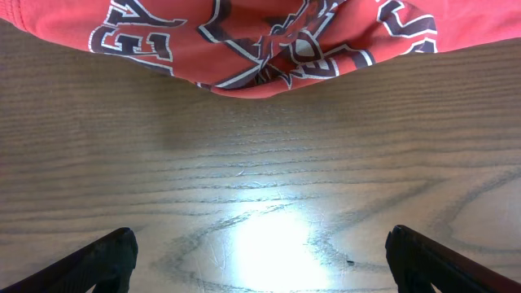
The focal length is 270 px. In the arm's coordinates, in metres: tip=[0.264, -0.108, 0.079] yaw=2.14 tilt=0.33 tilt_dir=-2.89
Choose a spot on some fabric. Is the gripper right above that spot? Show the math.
Fabric: at (252, 48)
Where the gripper would land: (247, 176)
Offset right in the picture: about 0.002 m
Offset up in the picture: about 0.081 m
Picture right, in the arm's axes = (cos(yaw), sin(yaw)) = (cos(2.14), sin(2.14)) = (-0.539, 0.842)
Picture up, in the arm's axes = (-sin(yaw), cos(yaw)) = (-0.842, -0.539)
Move = offset right * picture right + offset up * picture up = 0.002 * (-0.539, 0.842) + 0.081 * (-0.842, -0.539) = (-0.069, -0.042) m
New position = tip + move = (0.264, -0.108) + (-0.069, -0.042) = (0.195, -0.150) m
Length of the move = sqrt((-0.069)^2 + (-0.042)^2) = 0.081 m
Lined up (within 0.02 m)? 0.081 >= 0.02, so no
